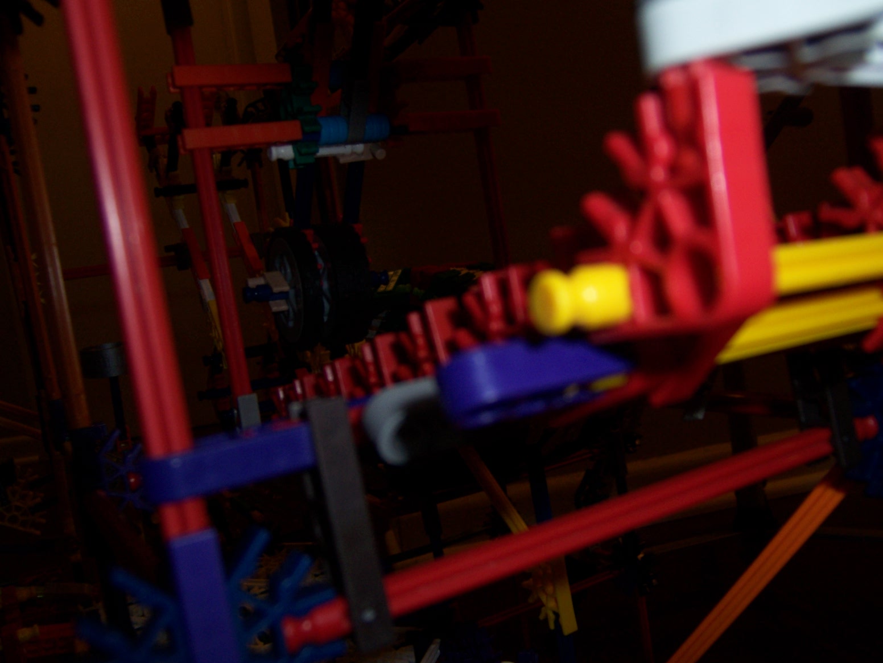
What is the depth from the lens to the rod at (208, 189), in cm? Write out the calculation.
Edge pixels: (178, 27), (241, 397)
Actual size across the line of sight ≈ 11.5 cm
Apparent size = √((241 - 178)² + (397 - 27)²) = 375 px
Focal length ≈ 840 px
Depth = focal length × actual size / apparent size = 840 × 11.5 / 375 = 25.8 cm
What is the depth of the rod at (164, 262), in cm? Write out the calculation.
Edge pixels: (63, 275), (241, 249)
Actual size across the line of sight ≈ 9.4 cm
Apparent size = √((241 - 63)² + (275 - 249)²) = 180 px
Depth = focal length × actual size / apparent size = 840 × 9.4 / 180 = 43.9 cm
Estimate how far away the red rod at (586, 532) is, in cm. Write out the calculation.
Edge pixels: (283, 637), (829, 436)
Actual size across the line of sight ≈ 9.8 cm
Apparent size = √((829 - 283)² + (637 - 436)²) = 582 px
Depth = focal length × actual size / apparent size = 840 × 9.8 / 582 = 14.1 cm
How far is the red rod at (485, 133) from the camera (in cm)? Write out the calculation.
Edge pixels: (463, 20), (504, 266)
Actual size across the line of sight ≈ 8.8 cm
Apparent size = √((504 - 463)² + (266 - 20)²) = 249 px
Depth = focal length × actual size / apparent size = 840 × 8.8 / 249 = 29.7 cm
